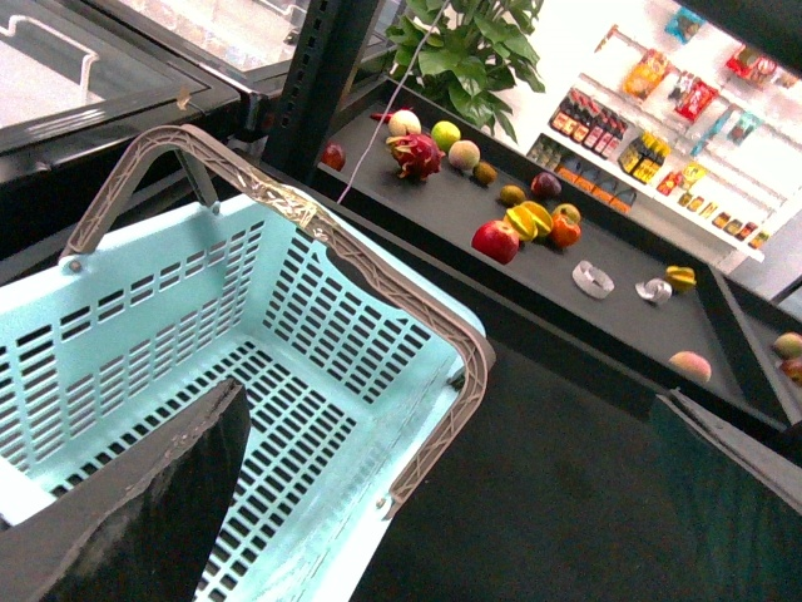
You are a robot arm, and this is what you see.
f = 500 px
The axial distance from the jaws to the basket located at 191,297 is 32.5 cm.
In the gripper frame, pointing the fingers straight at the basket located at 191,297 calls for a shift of 20.1 cm to the left and 15.2 cm down.
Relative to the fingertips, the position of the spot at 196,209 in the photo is higher.
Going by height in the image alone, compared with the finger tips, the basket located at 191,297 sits higher.
